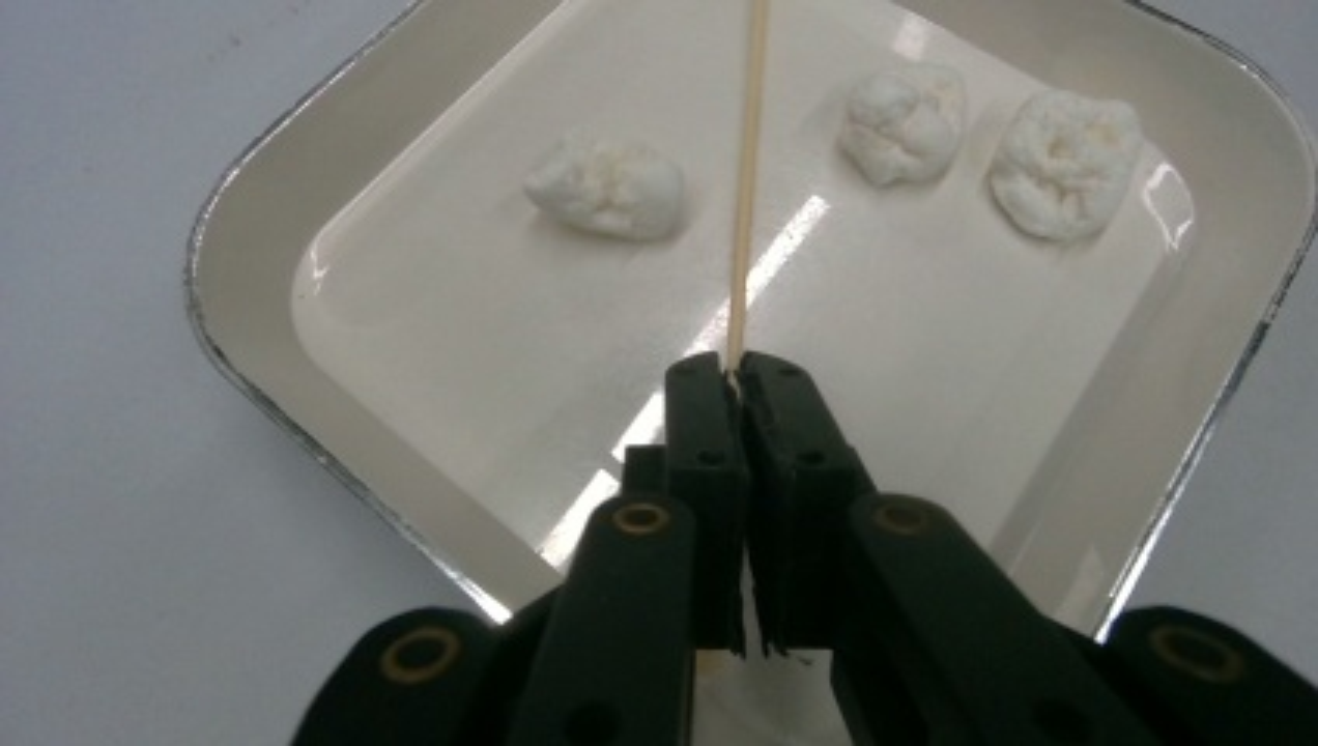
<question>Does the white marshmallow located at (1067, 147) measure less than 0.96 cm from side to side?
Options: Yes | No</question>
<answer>No</answer>
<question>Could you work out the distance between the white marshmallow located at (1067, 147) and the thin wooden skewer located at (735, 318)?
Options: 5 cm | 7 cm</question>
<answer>7 cm</answer>
